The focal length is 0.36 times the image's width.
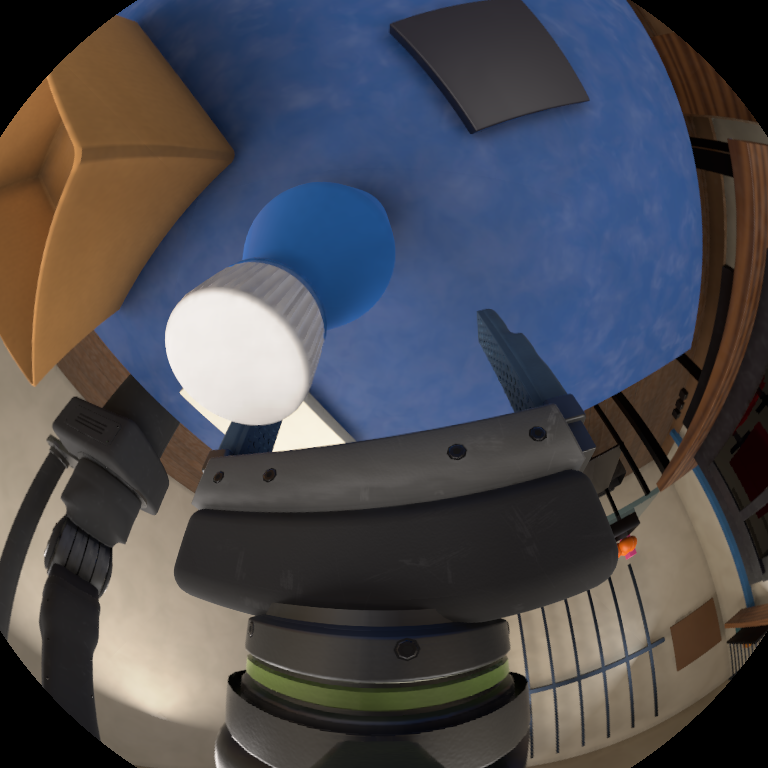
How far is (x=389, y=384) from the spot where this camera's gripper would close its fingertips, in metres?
0.18

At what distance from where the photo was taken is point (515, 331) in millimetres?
285

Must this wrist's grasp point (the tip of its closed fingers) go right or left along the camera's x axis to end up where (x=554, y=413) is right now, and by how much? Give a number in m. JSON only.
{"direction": "right", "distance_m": 0.046}

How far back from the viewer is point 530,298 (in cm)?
25.9

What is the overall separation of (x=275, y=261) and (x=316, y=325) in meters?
0.02

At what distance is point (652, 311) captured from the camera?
0.25m

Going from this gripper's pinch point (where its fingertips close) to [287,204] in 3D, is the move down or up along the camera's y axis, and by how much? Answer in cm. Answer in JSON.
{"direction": "up", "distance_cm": 4.1}

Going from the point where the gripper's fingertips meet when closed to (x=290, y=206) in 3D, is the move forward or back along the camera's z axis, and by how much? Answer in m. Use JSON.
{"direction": "back", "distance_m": 0.076}

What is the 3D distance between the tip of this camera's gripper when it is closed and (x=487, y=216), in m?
0.17

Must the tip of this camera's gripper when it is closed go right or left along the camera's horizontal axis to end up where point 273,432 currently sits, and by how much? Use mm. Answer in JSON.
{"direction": "left", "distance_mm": 52}

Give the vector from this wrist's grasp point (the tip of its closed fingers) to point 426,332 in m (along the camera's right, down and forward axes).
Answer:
(0.048, -0.033, 0.135)

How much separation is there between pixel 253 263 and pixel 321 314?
0.02m

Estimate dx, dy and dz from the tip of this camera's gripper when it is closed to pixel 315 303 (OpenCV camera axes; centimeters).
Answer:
(-1.2, 0.5, -9.9)

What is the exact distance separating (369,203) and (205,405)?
9.3cm

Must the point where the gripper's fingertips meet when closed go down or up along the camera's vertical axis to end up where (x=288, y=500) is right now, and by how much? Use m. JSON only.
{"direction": "down", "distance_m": 0.051}

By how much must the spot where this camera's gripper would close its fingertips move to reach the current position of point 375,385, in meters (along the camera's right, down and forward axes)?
(-0.008, 0.024, 0.180)

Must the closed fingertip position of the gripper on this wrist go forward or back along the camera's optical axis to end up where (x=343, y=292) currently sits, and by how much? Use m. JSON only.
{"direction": "back", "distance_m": 0.074}

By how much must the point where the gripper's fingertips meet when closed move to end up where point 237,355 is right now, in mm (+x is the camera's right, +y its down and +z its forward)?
(-24, 17, -109)

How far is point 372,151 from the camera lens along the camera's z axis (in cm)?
17.3

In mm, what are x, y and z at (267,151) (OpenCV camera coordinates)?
(-102, -204, 165)
